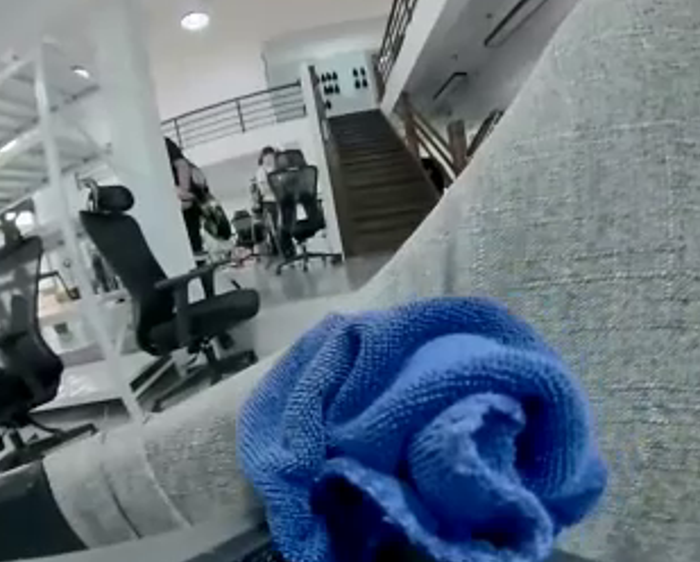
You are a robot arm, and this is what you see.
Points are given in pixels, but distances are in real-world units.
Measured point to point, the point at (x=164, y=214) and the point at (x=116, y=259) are 0.58 m apart.
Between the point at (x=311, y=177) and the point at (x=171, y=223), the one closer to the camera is the point at (x=171, y=223).
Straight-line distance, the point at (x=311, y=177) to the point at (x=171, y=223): 1.90 m.
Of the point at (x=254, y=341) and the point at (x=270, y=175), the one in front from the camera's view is the point at (x=254, y=341).
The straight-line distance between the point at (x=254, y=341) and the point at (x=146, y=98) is 1.62 m.
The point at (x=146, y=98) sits 1.78 m from the camera.
